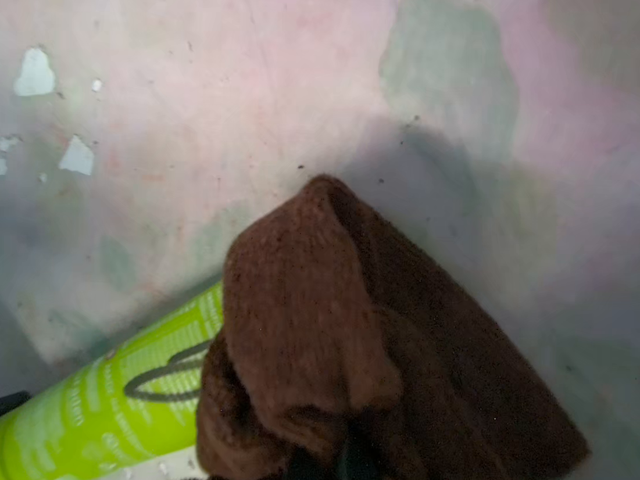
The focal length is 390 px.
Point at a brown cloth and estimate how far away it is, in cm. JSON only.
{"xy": [335, 351], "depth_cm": 8.2}
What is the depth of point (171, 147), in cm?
12.9
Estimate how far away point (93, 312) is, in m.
0.14
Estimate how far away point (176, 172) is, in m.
0.13
